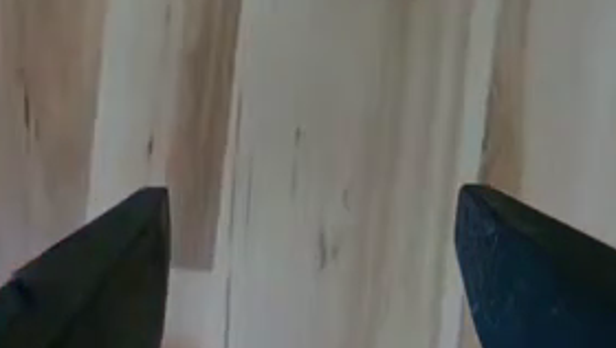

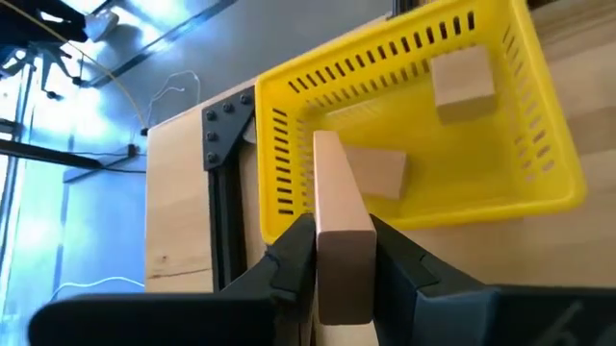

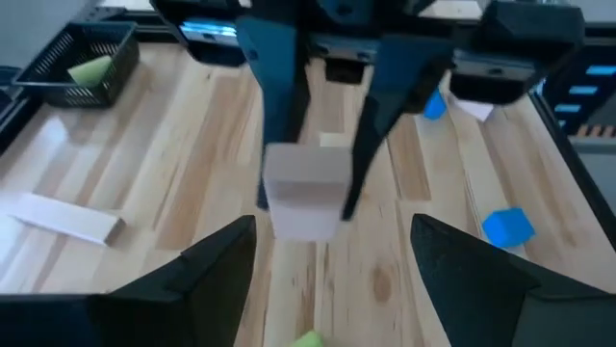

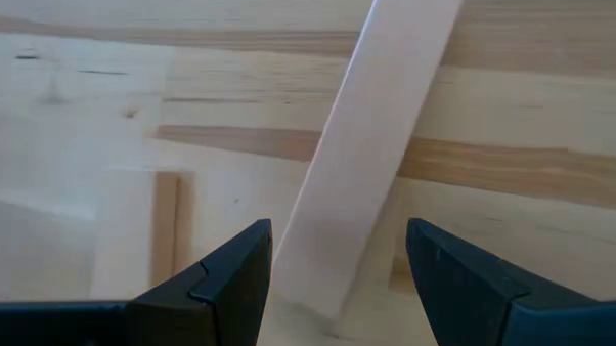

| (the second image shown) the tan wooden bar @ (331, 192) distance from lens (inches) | 3.9 |
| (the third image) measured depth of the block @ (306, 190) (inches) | 4.6 |
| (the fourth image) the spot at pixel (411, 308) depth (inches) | 4.9 |
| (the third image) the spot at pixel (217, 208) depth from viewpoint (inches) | 13.7 |
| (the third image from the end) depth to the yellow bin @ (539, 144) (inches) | 5.6 |
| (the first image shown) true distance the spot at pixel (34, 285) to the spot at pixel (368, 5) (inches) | 7.2 |
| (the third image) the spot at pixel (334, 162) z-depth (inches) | 4.4 |
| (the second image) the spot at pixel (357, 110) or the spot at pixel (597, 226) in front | spot at pixel (597, 226) |
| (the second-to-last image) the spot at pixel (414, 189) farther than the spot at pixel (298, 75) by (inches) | 8.4 |
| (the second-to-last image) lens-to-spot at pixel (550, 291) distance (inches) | 2.3 |
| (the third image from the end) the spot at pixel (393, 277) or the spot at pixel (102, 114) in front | spot at pixel (393, 277) |
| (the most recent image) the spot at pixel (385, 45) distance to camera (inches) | 4.6 |
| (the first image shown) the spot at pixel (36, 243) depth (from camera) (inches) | 9.1 |
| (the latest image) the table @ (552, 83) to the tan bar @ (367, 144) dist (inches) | 2.8 |
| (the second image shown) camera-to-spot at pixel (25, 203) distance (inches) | 88.6 |
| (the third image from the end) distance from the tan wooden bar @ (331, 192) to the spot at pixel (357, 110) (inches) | 5.6 |
